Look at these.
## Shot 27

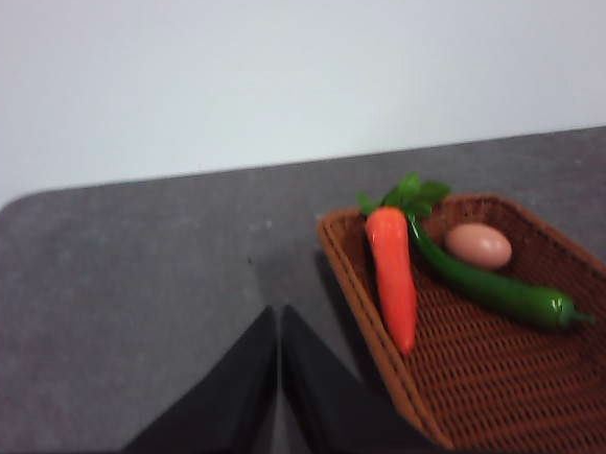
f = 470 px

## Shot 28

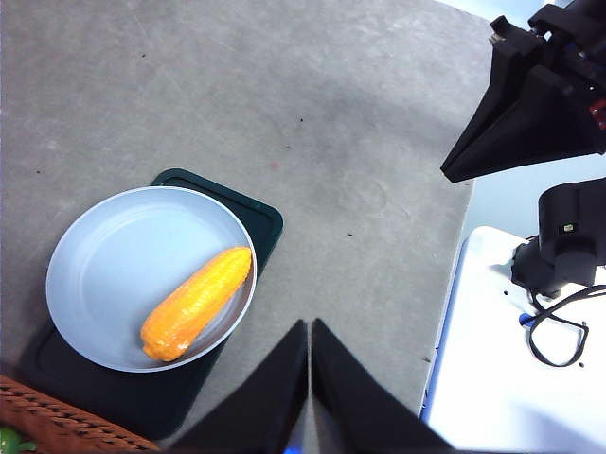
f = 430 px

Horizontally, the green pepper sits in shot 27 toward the right.
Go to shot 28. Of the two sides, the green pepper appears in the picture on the left.
